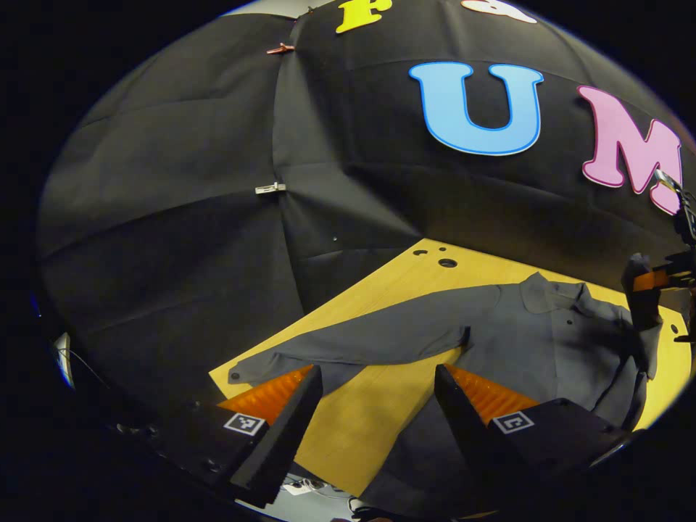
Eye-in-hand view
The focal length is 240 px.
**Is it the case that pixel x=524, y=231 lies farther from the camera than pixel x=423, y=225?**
no

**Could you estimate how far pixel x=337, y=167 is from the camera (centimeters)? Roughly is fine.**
around 74 centimeters

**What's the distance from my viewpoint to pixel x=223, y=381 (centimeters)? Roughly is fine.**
around 29 centimeters

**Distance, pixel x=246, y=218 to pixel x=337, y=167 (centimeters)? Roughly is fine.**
around 36 centimeters

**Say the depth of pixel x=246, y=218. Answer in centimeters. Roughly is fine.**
around 68 centimeters

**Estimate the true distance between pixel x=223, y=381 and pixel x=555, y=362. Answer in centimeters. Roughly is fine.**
around 53 centimeters

